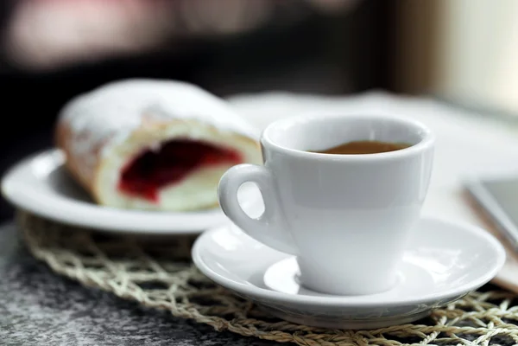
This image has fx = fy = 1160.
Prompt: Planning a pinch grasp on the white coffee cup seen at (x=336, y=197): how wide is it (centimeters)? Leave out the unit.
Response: 6.7

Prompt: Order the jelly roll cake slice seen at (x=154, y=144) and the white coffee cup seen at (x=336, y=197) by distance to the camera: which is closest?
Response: white coffee cup

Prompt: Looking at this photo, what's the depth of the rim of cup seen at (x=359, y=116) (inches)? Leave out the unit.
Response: 18.4

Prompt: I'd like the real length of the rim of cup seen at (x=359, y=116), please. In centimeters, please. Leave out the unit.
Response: 6.6

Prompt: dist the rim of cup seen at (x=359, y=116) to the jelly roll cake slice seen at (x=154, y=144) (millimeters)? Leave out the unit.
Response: 136

